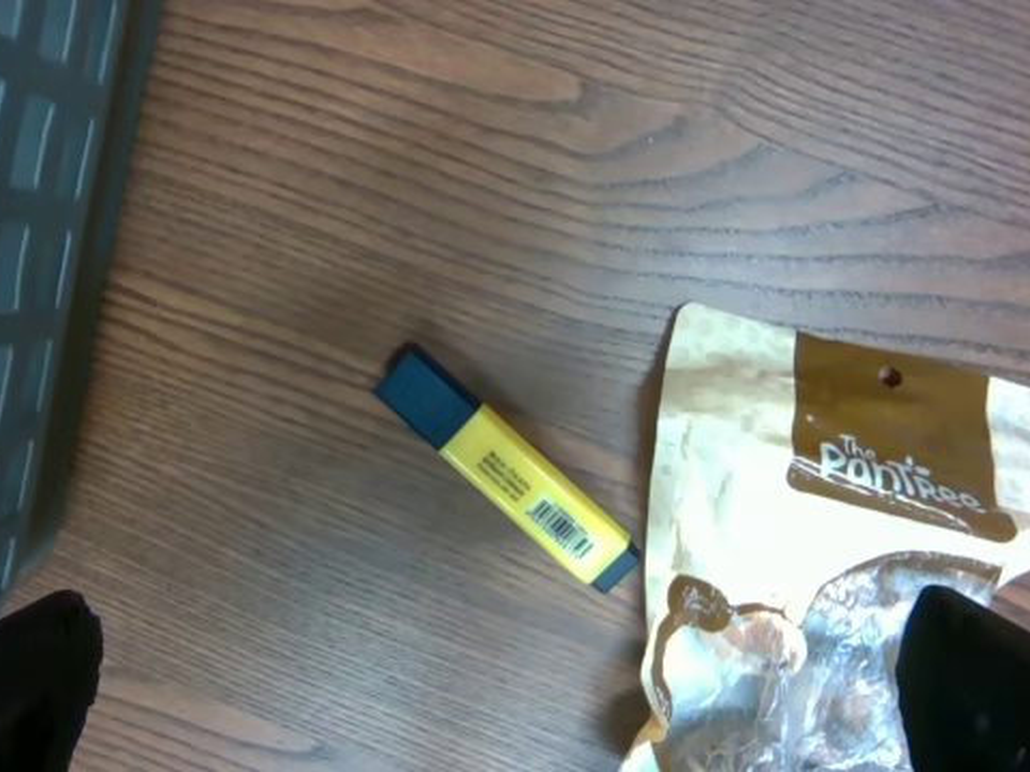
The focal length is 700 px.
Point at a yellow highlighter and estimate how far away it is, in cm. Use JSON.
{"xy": [509, 498], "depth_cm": 25.5}
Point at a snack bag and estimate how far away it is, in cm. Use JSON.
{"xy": [874, 535], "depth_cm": 22.6}
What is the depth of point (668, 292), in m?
0.255
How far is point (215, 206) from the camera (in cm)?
26.5
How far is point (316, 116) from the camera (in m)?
0.257
